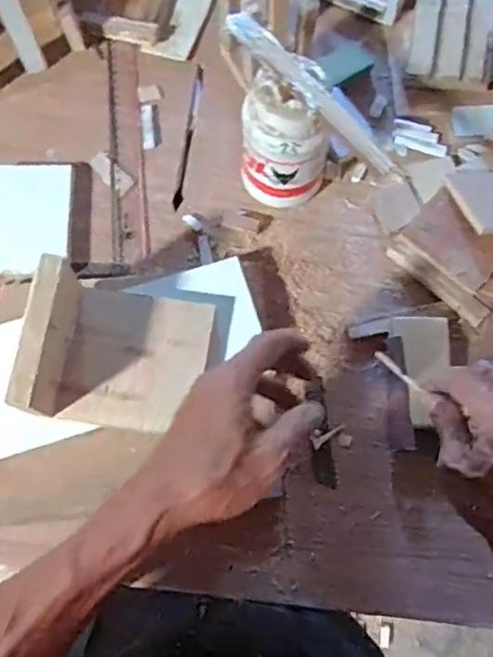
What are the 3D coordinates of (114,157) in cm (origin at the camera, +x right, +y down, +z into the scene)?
(-13.2, -17.2, 61.0)

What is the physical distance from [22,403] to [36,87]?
372mm

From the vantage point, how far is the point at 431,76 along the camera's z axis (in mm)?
624

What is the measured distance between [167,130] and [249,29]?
0.526ft

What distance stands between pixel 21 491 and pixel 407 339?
34.7 cm

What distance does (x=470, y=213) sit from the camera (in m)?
0.550

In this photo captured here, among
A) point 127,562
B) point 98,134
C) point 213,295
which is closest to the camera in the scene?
point 127,562

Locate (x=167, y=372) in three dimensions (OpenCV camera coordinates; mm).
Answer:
(-64, 35, 493)

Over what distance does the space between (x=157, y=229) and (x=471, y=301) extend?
0.304m

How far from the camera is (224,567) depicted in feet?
1.606

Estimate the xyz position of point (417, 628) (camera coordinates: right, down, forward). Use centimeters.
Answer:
(33.2, 58.0, 116.2)

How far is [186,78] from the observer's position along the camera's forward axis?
25.22 inches

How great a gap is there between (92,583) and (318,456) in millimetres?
253

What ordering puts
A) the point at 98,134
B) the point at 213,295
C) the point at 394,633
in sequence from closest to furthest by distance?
the point at 213,295
the point at 98,134
the point at 394,633

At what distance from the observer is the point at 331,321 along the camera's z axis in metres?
0.560

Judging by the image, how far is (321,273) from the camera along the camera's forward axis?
1.895 ft

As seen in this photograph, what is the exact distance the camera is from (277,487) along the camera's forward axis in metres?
0.510

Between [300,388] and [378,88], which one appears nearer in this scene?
[300,388]

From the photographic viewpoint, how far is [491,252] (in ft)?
1.822

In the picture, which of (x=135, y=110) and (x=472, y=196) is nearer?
(x=472, y=196)

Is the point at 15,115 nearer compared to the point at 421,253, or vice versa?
the point at 421,253

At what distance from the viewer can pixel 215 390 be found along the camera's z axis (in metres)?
0.353

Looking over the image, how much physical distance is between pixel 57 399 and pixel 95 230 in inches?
6.92
